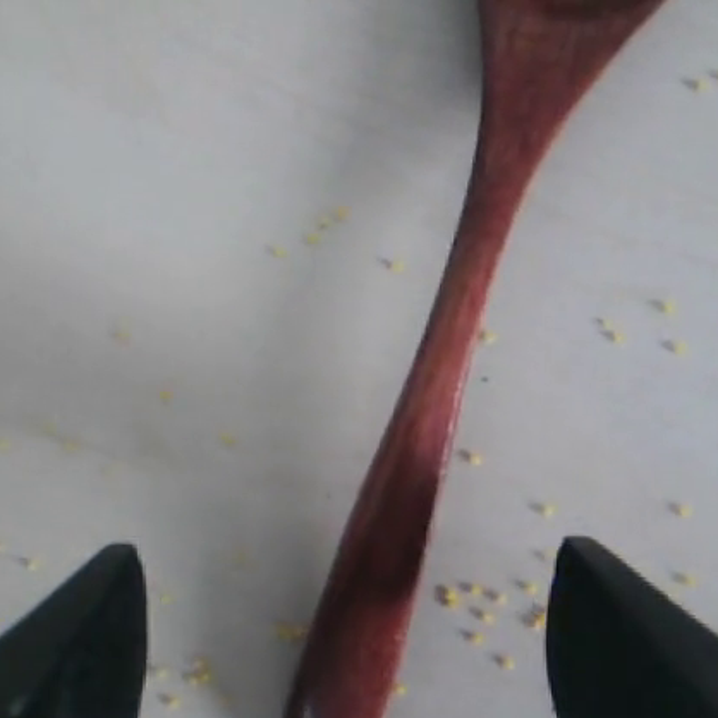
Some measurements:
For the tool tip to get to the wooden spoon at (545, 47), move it 3 cm to the right, 7 cm up and 5 cm forward.
